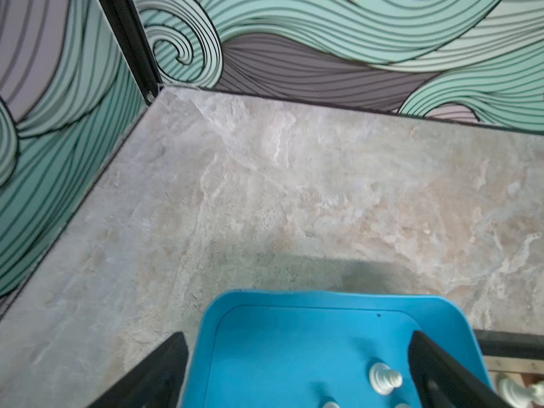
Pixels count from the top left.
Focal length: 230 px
Find: distance between gripper tips and the blue tray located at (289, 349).
A: 4.4 inches
B: 3.1 inches
Answer: A: 4.4 inches
Find: distance between gripper tips and the glossy white plastic pawn located at (385, 378).
A: 2.3 inches
B: 23.6 inches
C: 10.9 inches
D: 5.0 inches
Answer: D: 5.0 inches
